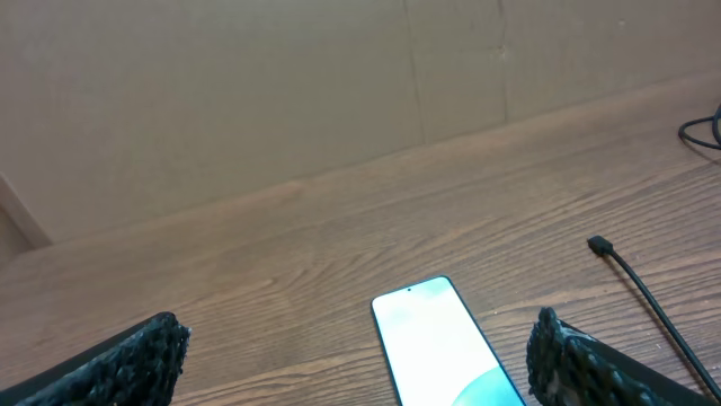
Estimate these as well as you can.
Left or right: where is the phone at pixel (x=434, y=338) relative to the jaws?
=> right
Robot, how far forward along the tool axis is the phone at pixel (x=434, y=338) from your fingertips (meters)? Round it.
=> approx. 0.14 m
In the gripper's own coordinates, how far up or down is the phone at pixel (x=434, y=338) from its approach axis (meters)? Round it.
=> 0.15 m down
